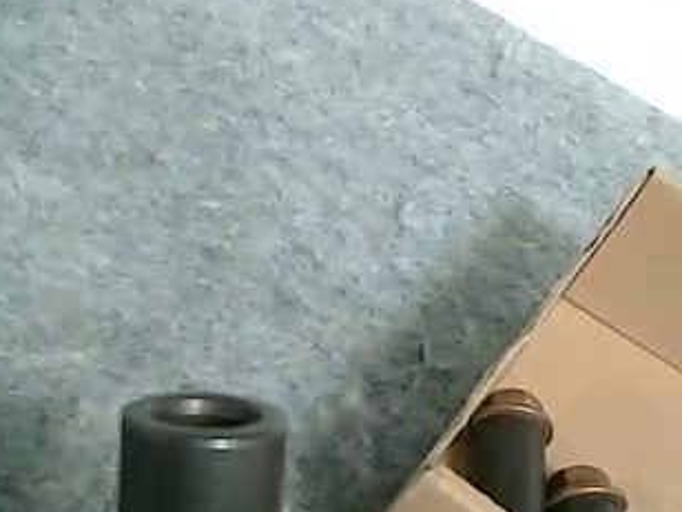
Taking 6 centimeters as the threshold, is the black cylindrical sleeve at (x=202, y=473) beyond it from the camera?
Answer:
yes
Taking 10 centimeters as the threshold, is point (x=401, y=218) beyond it from the camera?
Answer:
yes
Can you measure point (x=58, y=406) to the black cylindrical sleeve at (x=202, y=473)? I need it in centimeters.
Answer:
It's about 11.8 centimeters.
How far is point (x=401, y=218) located from point (x=643, y=52)? I need it in centimeters.
Answer:
Approximately 15.7 centimeters.
Which of point (x=153, y=185) and point (x=576, y=63) is at the greater distance from the camera?
Answer:
It would be point (x=576, y=63).
Quick sanity check: point (x=497, y=85) more than 66 centimeters out from the camera?
Answer:
no
